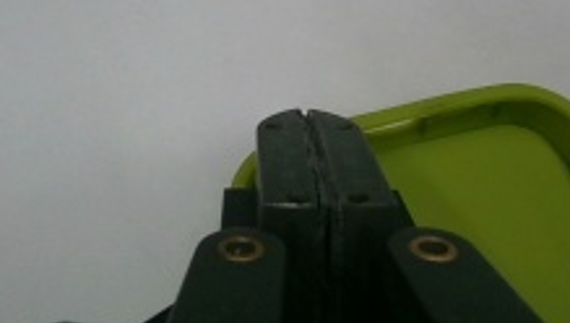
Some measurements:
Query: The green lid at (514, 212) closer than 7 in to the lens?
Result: yes
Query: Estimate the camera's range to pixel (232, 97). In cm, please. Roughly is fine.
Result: 13
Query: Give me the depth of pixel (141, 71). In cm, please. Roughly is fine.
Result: 13
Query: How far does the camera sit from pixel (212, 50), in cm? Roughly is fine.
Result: 13
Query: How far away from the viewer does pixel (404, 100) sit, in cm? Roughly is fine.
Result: 13
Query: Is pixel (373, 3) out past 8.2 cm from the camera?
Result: yes
